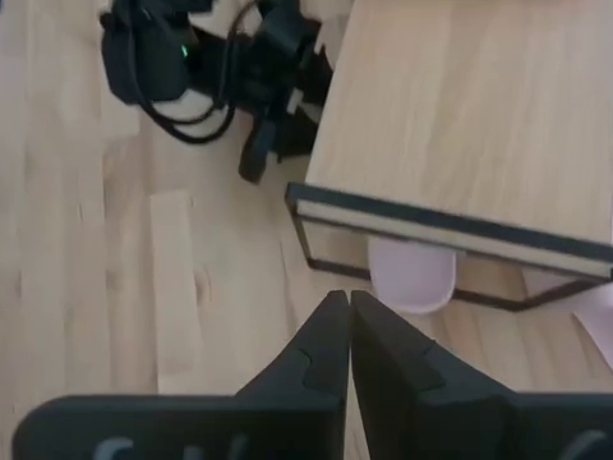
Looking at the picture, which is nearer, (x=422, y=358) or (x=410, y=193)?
(x=422, y=358)

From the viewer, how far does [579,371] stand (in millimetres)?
363

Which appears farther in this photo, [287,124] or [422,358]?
[287,124]

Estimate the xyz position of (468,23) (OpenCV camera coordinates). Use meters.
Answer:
(0.122, -0.155, 0.309)

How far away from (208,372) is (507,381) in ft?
0.90

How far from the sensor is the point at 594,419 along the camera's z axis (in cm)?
3.5

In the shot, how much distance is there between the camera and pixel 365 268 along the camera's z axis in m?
0.41

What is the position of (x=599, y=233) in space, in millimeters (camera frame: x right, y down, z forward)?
(180, 2, 250)

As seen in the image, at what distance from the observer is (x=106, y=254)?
0.44 meters

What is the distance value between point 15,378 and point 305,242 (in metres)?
0.32

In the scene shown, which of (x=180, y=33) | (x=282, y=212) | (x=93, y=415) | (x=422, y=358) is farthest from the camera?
(x=282, y=212)

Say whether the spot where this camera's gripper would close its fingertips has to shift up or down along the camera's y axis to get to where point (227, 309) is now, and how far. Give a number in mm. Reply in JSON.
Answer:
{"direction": "down", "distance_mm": 59}

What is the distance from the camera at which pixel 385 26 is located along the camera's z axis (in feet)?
1.03

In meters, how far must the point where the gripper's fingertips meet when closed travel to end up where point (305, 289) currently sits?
0.30

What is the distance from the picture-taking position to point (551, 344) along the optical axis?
14.65 inches

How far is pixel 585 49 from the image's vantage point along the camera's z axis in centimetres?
29.3

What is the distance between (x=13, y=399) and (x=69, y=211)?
19.6cm

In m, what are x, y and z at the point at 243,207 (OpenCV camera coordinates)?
(-0.067, -0.023, 0.442)

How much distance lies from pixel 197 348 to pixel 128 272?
0.360ft

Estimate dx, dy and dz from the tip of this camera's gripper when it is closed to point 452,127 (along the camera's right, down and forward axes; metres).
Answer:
(0.089, -0.090, 0.175)

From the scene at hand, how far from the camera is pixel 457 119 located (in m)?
0.29

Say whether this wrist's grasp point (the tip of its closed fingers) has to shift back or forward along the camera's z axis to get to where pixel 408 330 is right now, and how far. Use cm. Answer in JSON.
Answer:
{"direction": "back", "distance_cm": 2.9}

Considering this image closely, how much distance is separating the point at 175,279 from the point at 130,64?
209mm

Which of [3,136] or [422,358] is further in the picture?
[3,136]

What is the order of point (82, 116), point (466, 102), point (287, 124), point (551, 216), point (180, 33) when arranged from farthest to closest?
point (82, 116) > point (287, 124) > point (180, 33) > point (466, 102) > point (551, 216)

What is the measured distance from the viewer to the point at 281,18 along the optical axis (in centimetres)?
34.0

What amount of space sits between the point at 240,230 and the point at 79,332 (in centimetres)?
19.1
